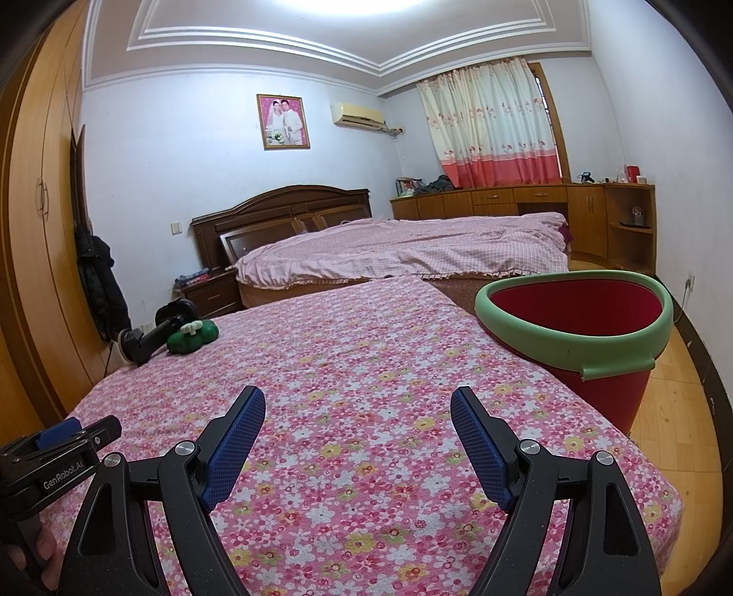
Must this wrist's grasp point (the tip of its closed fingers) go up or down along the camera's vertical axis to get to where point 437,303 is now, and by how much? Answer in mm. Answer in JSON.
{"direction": "up", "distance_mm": 49}

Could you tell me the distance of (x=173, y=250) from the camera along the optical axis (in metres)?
1.810

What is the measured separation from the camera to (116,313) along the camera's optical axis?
3.879 ft

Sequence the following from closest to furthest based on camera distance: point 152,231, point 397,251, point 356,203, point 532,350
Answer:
point 532,350 < point 397,251 < point 152,231 < point 356,203

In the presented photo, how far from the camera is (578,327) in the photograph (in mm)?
333

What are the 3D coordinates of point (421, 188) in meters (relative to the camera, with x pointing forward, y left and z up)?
(3.330, -0.783, 1.610)

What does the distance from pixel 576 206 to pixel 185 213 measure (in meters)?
3.551

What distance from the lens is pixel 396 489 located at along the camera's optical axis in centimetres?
12.5

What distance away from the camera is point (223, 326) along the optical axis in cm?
46.9

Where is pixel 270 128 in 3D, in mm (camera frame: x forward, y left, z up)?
(2240, 871, 1813)

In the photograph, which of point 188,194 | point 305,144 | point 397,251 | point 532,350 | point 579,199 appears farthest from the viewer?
point 305,144

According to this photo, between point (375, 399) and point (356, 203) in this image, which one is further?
point (356, 203)

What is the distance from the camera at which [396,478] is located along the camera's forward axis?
0.132 meters

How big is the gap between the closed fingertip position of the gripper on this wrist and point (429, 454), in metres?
0.058

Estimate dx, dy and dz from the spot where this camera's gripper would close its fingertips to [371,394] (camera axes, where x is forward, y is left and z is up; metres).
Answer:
(0.082, -0.008, -0.025)

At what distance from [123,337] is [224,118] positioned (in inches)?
97.69

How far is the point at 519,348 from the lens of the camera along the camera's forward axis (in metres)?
0.212

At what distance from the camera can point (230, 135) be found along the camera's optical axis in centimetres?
197.5

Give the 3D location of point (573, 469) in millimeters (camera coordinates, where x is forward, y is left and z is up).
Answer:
(55, -62, -45)

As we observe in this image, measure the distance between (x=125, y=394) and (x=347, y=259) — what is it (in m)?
1.107

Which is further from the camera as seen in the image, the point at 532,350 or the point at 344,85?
the point at 344,85

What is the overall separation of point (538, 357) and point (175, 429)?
315 mm

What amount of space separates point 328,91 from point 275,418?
12.117 ft

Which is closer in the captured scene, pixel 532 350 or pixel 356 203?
pixel 532 350

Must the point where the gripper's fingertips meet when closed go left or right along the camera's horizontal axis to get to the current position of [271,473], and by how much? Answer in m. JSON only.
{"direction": "left", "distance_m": 0.056}

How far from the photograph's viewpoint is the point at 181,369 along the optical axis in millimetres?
319

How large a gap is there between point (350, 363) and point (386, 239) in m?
1.618
